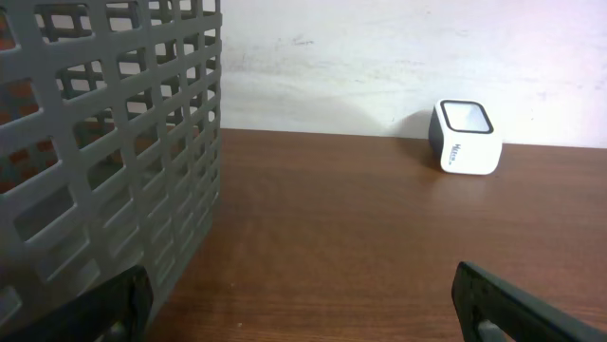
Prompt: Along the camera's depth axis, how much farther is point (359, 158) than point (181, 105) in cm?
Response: 32.6 centimetres

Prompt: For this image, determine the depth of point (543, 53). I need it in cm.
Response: 53.9 centimetres

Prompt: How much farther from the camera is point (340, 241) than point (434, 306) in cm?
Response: 7.2 centimetres

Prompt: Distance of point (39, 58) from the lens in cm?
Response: 10.8 centimetres

